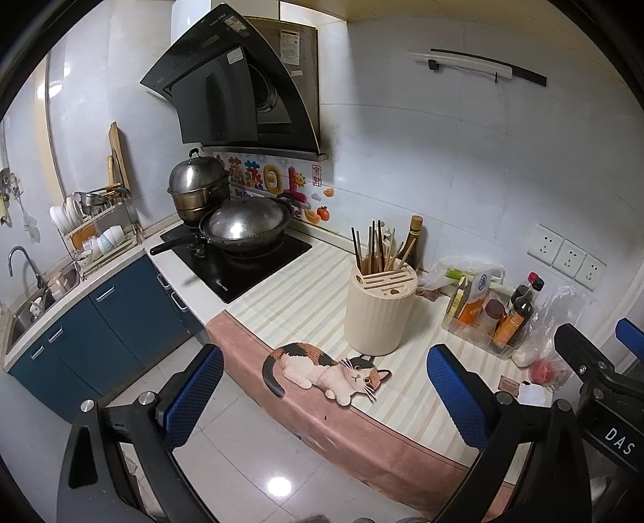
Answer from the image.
Q: camera to the point at <164, 300> distance pls
(Unit: inches) Just the number.
A: 47.5
Q: From this vantage point, how far off is the point at <362, 85>, in inches? Just the number.
A: 21.6
Q: Quick one: the point at <335, 79> nearer the lens than the point at <253, 164>? True or false?
A: True.
Q: Measure the point at <362, 85> to the point at <164, 300>, straight line. (Unit: inches) Just the number.
A: 55.2
Q: How do the point at <472, 256> and the point at <383, 373> compare, which is closer to the camera?
A: point at <383, 373>
Q: How far off is the point at <284, 103> from whoever took this picture, in inches? Just the number.
A: 22.8
